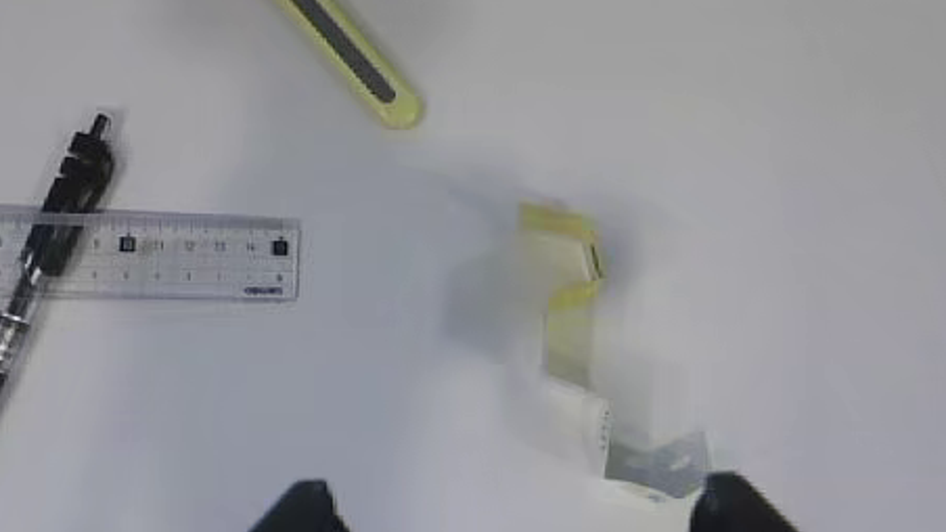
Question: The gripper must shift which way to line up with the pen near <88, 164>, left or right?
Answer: left

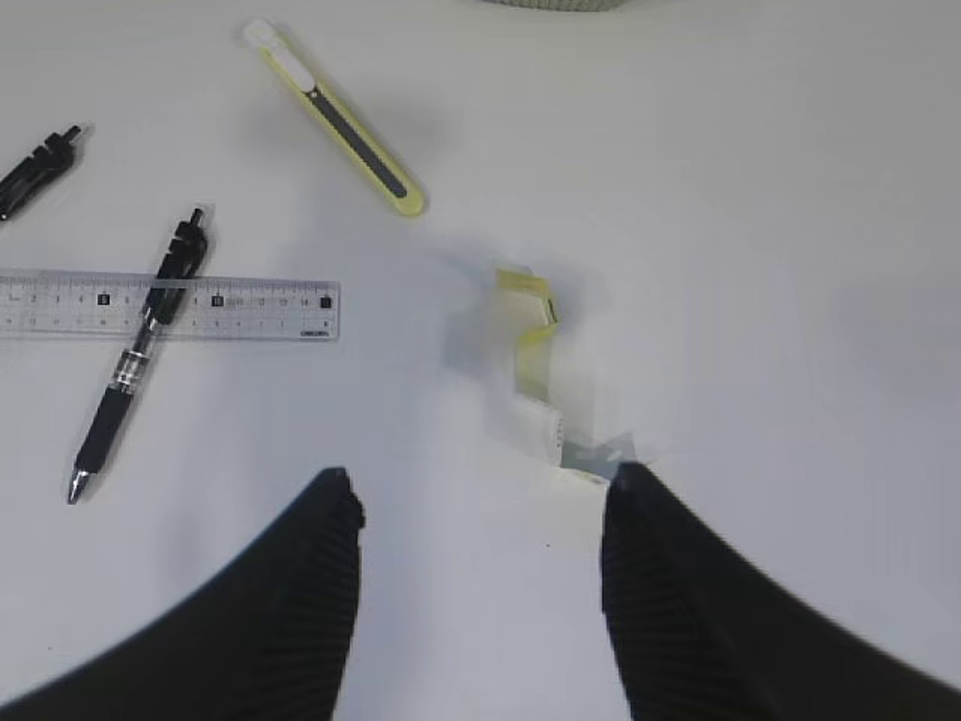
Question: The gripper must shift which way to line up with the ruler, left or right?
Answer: left

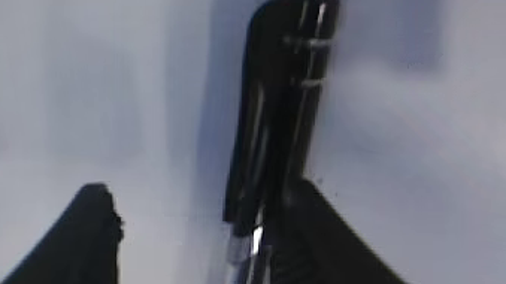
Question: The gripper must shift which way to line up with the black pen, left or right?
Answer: right

